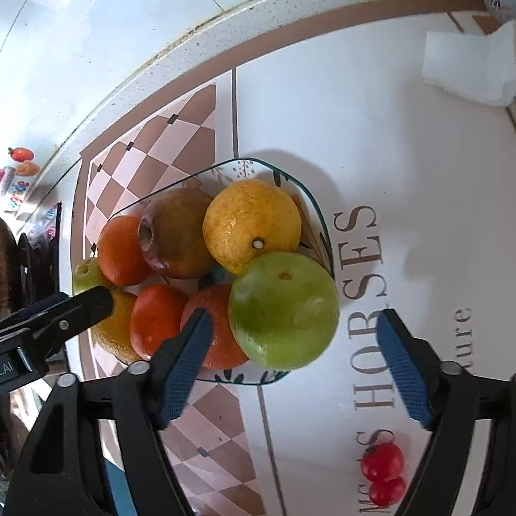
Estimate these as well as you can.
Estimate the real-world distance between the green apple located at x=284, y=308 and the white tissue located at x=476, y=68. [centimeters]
~21.4 cm.
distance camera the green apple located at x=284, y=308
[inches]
~4.3 in.
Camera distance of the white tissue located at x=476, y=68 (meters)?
~0.141 m.
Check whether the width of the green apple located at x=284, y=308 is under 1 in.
No.
